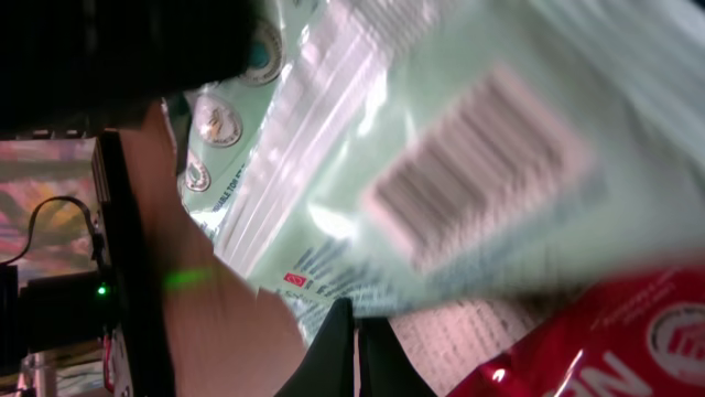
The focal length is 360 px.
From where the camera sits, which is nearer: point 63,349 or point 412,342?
point 412,342

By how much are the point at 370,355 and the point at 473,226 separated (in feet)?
0.16

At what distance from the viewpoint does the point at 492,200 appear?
9.3 cm

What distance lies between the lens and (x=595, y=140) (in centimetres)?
8.1

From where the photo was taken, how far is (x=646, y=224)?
0.08 m

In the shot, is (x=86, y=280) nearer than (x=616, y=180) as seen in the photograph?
No

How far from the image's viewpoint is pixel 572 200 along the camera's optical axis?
8.5cm

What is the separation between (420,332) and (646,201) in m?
0.08

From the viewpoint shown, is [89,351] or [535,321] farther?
[89,351]

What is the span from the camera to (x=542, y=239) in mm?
90

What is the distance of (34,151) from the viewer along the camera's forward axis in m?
0.86

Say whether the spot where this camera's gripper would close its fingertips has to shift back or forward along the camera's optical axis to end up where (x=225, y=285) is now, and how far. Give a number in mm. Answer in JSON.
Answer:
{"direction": "forward", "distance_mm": 136}

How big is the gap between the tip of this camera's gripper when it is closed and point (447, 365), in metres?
0.04

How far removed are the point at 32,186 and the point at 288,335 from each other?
1.08m

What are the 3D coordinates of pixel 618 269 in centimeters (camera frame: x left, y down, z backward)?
(-6.5, 1.8, -8.6)

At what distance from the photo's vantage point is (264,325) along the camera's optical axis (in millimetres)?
197

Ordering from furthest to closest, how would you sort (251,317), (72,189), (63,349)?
(72,189)
(63,349)
(251,317)

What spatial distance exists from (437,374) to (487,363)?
0.055ft

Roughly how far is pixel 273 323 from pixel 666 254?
0.17 meters

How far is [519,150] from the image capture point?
8.7 centimetres

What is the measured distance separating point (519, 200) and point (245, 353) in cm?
18.7

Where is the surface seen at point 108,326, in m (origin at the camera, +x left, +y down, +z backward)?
(0.219, 0.118, -0.322)

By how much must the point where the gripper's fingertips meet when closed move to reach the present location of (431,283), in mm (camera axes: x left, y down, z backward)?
(-24, -10, -9)

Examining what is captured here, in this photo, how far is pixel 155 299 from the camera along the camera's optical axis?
336mm

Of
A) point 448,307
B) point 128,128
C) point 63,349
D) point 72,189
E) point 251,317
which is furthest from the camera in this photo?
point 72,189

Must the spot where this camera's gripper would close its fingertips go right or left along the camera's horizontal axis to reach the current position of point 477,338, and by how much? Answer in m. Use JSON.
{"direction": "right", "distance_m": 0.040}

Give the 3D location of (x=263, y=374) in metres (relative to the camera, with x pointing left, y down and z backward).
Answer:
(0.048, 0.099, -0.199)
